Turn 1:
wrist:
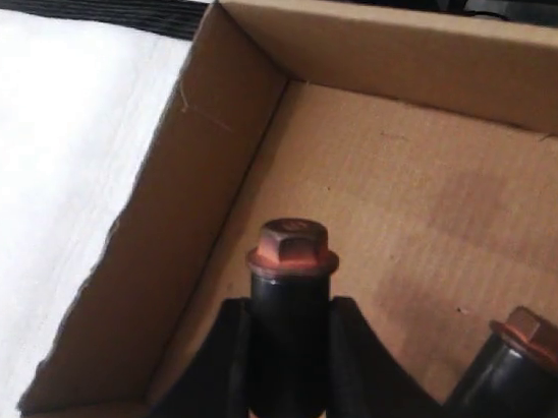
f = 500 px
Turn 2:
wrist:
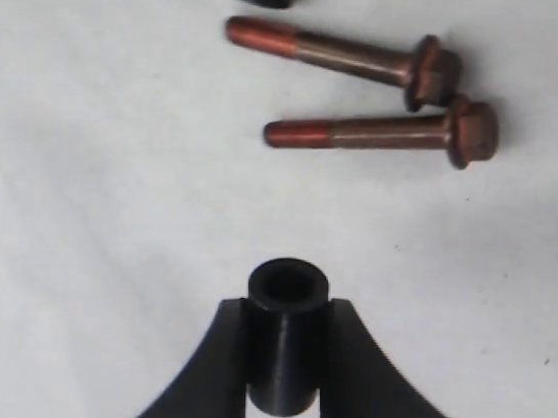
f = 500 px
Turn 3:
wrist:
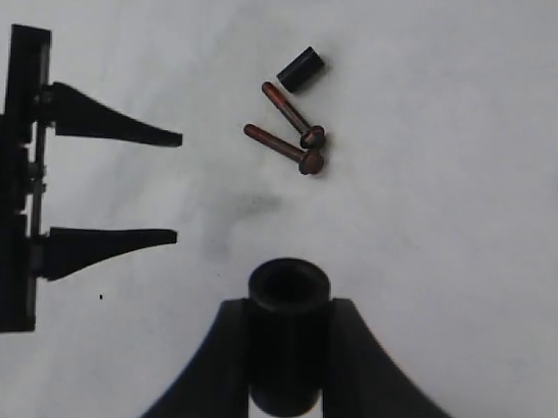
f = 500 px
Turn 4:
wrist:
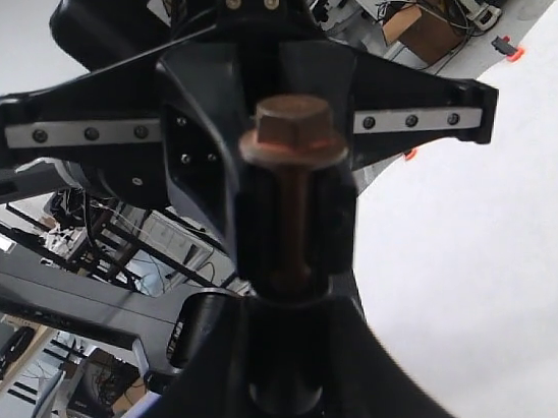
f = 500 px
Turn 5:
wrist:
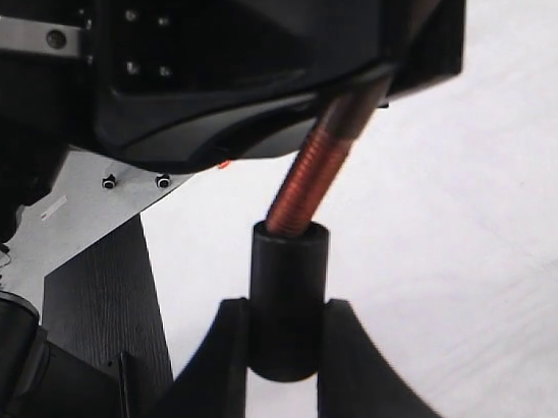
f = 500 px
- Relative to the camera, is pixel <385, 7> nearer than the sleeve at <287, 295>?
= Yes.
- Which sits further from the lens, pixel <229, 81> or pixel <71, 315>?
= pixel <71, 315>
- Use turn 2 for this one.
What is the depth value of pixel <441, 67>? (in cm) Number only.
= 12.7
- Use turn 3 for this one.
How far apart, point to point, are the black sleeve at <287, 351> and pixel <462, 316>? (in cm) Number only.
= 22.6
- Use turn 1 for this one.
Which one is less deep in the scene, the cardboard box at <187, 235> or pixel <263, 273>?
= pixel <263, 273>
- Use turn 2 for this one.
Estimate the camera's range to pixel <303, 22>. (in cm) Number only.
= 15.5
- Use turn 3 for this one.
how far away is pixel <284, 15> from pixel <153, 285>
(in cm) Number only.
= 23.7
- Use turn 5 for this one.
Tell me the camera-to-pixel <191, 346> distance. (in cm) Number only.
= 48.2
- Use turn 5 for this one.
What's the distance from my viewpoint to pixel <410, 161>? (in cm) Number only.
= 48.1
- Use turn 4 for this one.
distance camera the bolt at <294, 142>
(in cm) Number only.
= 8.0
